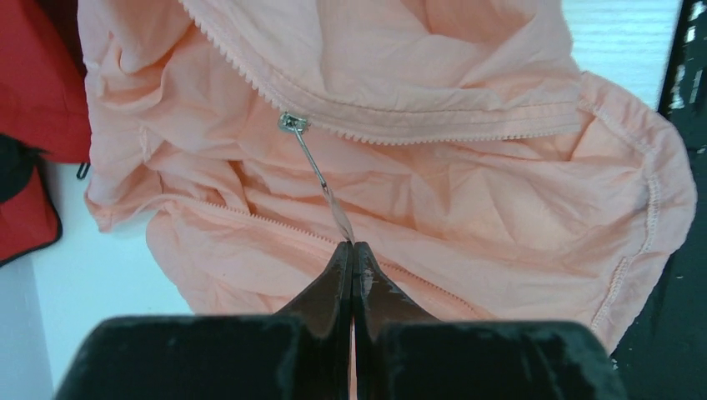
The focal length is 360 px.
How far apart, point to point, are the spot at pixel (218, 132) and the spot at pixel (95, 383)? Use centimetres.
25.5 cm.
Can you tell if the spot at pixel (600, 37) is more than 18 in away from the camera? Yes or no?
No.
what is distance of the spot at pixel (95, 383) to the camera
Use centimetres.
3.0 cm.
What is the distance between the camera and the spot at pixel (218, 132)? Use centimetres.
26.3 cm.
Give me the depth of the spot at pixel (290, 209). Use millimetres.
294 mm.
